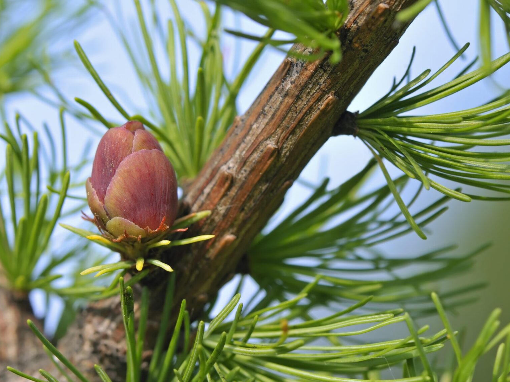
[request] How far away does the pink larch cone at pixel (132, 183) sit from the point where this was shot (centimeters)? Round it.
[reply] 10 centimeters
